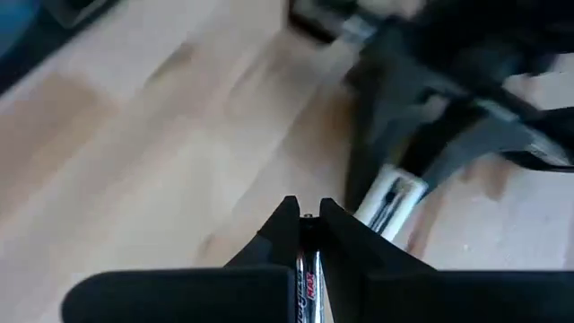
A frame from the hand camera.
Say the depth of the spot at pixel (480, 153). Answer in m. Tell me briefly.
Roughly 0.156 meters.
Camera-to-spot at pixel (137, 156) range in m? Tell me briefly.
Depth: 0.153 meters.
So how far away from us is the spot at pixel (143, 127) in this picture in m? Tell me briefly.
It's 0.159 meters away.
